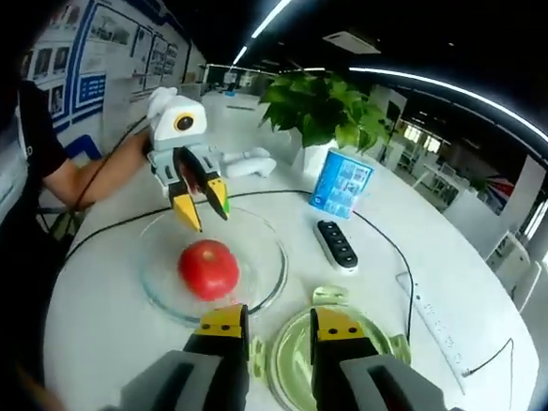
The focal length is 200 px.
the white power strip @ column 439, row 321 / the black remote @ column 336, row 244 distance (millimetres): 265
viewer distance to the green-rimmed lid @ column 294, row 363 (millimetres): 161
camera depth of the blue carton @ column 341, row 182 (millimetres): 394
